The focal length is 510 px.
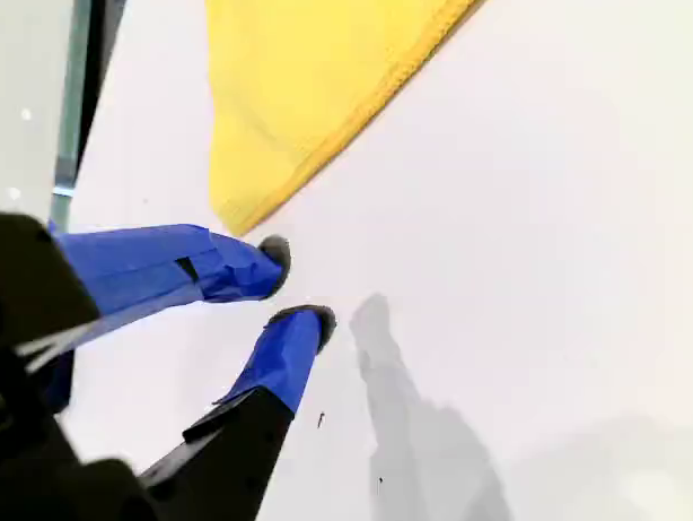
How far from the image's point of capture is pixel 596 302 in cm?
10.0

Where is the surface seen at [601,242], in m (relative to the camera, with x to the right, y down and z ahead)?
(0.050, -0.004, 0.099)

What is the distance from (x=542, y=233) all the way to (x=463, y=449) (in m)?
0.056

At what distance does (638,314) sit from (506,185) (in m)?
0.040

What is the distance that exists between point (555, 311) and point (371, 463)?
7.6cm

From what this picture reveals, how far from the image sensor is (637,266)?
0.308 feet

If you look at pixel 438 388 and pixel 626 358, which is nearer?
pixel 626 358

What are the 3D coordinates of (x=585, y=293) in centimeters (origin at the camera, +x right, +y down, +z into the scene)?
(4.7, 0.7, 10.1)

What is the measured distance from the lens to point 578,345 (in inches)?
4.03

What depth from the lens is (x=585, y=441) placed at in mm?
101

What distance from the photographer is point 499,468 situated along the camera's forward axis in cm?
11.7

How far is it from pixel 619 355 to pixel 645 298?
1.2 centimetres

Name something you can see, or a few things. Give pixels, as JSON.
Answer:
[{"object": "towel", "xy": [304, 69]}]

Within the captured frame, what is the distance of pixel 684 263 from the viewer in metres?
0.087

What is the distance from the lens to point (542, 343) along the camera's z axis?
10.8 cm

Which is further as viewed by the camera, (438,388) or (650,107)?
(438,388)

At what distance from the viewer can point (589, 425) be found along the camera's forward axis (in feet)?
0.330
